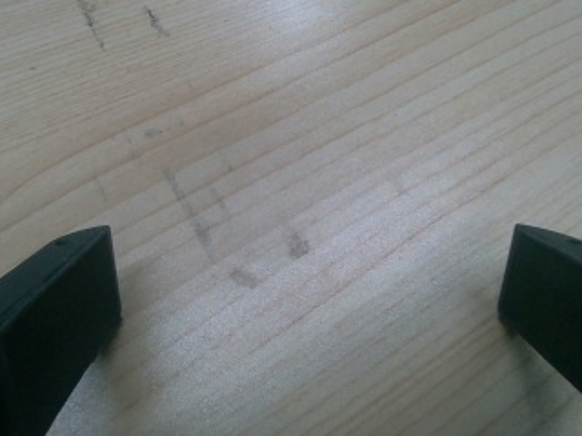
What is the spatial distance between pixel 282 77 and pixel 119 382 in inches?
4.22

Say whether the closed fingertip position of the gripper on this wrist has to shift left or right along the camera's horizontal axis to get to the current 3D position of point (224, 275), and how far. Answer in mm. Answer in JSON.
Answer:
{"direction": "left", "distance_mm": 21}

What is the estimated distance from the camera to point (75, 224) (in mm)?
111

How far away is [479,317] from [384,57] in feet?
0.307

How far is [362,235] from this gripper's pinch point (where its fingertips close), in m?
0.018

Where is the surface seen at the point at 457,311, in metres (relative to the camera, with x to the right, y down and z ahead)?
(0.044, 0.025, 0.107)

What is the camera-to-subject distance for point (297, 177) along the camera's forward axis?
0.399ft

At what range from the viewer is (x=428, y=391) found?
9.8 centimetres

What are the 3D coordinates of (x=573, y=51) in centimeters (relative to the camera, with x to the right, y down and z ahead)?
(10.3, -6.1, 15.0)

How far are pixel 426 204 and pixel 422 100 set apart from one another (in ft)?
0.130

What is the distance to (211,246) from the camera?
0.111m

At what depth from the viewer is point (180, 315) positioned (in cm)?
10.2

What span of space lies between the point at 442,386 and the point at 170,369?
6.8cm

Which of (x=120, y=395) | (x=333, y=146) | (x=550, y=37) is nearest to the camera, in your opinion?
(x=120, y=395)

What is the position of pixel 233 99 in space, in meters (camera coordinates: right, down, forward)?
(-0.020, -0.040, 0.133)

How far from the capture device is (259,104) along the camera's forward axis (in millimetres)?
132

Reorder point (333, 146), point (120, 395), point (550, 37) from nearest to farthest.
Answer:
point (120, 395) → point (333, 146) → point (550, 37)

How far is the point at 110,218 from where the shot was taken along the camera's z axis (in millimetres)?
112

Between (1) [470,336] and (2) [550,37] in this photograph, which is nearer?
(1) [470,336]

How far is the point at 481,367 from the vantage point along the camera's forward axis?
0.102 meters

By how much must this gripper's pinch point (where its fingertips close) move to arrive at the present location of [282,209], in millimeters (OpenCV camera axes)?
(-5, -10, 3)

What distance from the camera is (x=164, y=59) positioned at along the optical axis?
5.46 inches

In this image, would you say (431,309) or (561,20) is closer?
(431,309)

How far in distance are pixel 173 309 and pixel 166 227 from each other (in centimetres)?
2.4

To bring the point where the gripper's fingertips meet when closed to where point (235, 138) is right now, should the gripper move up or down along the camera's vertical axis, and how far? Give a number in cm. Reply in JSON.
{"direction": "up", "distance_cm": 3.3}

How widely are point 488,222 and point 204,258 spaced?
3.27 inches

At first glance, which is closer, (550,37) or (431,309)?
(431,309)
